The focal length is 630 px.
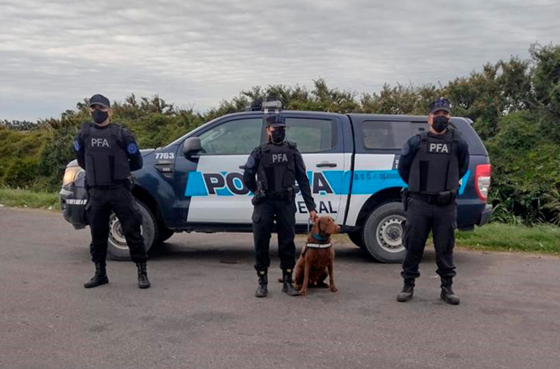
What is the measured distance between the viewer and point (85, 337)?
4938 mm

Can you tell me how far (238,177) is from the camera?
769cm

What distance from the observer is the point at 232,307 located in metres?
5.81

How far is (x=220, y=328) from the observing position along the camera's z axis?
5199 mm

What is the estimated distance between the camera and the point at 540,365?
4492 mm

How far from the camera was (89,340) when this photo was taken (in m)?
4.87

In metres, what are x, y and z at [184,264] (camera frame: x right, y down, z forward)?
(-1.17, 0.98, 7.75)

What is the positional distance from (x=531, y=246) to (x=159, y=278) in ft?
17.8

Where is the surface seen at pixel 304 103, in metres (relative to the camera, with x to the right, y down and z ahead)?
(0.92, -3.01, 23.56)

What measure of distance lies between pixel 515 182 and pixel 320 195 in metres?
8.14

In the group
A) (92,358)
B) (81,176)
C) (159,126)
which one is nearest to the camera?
(92,358)

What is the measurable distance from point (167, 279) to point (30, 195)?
30.1 feet

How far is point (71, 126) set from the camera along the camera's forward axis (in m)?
26.0

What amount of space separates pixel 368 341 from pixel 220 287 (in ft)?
6.93

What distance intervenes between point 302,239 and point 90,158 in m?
4.28

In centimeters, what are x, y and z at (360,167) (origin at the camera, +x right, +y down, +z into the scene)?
(99, -21, 776)

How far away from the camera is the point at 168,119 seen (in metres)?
26.8

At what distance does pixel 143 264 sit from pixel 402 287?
273cm

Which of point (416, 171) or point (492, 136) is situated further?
point (492, 136)

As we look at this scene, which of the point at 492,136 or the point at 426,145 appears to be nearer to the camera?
the point at 426,145

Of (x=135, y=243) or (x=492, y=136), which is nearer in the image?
(x=135, y=243)

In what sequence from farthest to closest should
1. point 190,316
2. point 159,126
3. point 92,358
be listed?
point 159,126, point 190,316, point 92,358

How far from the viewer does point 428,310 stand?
583cm
